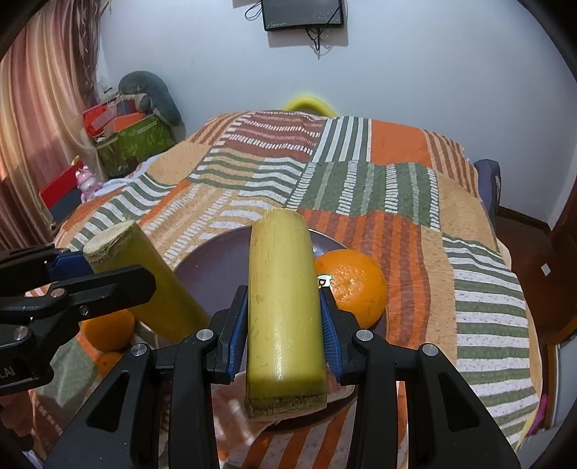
Operator: Estimate the camera's range to the spot at (332, 331).
Robot: 0.082m
Operator: How far into the scene is the spot at (304, 171), counting from the camera?
Robot: 0.357m
Operator: Is the spot at (120, 166) less than 0.61m away from where the picture was taken?
Robot: no
Operator: Q: distance between the spot at (120, 166) and the orange @ (351, 284)?
Robot: 1.625m
Operator: Please report the distance between the lens and the orange @ (351, 284).
Robot: 0.142m
Operator: Which is the more distant of the spot at (202, 295) and the spot at (347, 394)?
Robot: the spot at (202, 295)
Operator: Is the spot at (265, 103) out past 2.7m from the camera?
Robot: no
Operator: Could you estimate how far the spot at (309, 427) is from the camera?
Robot: 0.107m
